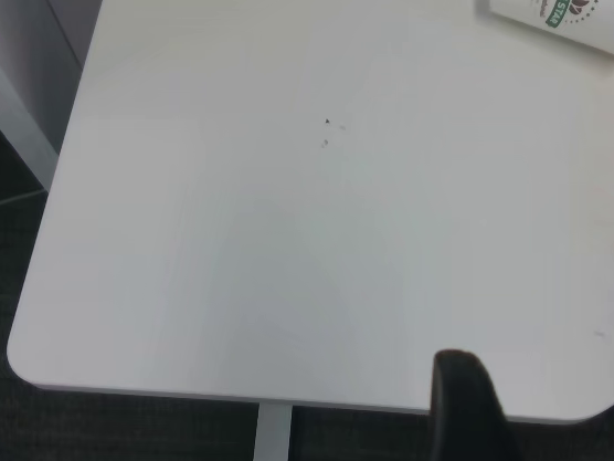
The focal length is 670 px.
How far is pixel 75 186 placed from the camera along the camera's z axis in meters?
0.545

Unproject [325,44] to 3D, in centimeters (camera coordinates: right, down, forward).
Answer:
(1.6, -16.3, 59.9)

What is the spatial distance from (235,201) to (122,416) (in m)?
0.818

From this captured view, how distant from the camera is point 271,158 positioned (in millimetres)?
548

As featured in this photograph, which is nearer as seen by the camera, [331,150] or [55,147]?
[331,150]

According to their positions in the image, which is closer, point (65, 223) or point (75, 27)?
point (65, 223)

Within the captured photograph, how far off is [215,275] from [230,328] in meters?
0.044

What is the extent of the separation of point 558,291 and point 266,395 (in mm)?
220

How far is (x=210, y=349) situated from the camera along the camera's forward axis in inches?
18.78

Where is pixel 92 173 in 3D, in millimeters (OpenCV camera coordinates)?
(-172, -46, 550)

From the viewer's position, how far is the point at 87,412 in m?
1.220

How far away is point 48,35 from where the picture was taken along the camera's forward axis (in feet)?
2.234

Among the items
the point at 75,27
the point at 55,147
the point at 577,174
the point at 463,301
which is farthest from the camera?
the point at 75,27

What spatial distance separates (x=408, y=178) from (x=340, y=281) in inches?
4.05

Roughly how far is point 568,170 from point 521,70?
10.3 cm

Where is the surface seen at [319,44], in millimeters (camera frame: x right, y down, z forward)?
(11, -163, 600)

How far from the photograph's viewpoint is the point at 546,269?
1.613 ft

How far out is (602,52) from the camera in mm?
581

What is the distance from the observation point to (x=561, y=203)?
0.515 meters

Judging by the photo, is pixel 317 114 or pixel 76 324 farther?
pixel 317 114

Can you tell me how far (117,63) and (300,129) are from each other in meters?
0.177

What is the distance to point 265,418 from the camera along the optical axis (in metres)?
1.178

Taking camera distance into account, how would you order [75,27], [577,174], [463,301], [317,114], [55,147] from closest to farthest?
1. [463,301]
2. [577,174]
3. [317,114]
4. [55,147]
5. [75,27]
